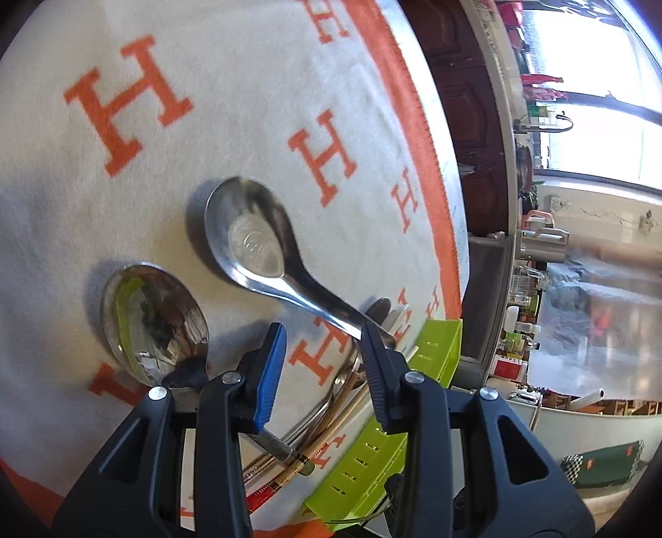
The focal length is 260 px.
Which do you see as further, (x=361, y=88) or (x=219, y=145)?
(x=361, y=88)

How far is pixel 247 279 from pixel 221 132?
0.208 ft

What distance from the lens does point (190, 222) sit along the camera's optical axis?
0.086m

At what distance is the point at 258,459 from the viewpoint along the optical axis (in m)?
0.119

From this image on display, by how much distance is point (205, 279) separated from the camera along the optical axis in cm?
9.4

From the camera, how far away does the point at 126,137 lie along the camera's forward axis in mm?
61

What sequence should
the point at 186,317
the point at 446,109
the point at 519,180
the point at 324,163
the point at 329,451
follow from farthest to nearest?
the point at 519,180
the point at 446,109
the point at 329,451
the point at 324,163
the point at 186,317

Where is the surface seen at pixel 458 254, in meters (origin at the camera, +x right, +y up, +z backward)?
(0.237, 0.011, -0.407)

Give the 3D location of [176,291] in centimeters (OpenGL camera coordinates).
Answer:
(-5.5, -1.1, -8.3)

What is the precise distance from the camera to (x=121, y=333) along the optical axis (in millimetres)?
66

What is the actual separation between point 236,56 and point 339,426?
0.755 ft

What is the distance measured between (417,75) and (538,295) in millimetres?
1163

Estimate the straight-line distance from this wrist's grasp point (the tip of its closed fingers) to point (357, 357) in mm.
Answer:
68

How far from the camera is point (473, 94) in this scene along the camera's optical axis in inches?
22.90

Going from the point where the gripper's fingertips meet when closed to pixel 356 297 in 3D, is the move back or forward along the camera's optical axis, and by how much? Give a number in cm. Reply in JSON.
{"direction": "forward", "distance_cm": 4.3}

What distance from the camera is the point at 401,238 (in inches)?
8.41

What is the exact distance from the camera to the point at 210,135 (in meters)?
0.086

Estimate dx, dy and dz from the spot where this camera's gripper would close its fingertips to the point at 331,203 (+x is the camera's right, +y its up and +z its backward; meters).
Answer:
(0.004, 0.067, -0.012)

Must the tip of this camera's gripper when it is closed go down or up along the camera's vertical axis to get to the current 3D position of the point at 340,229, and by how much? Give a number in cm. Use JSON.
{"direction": "up", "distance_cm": 5.3}

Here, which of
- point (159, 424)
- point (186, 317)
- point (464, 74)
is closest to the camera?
point (159, 424)

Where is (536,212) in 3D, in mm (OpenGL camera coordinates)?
(1099, 246, -964)

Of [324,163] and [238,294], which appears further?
[324,163]

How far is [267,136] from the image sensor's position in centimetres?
10.6

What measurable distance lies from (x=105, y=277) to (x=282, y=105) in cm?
10.8

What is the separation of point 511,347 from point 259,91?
3.607 ft

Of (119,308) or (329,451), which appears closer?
(119,308)
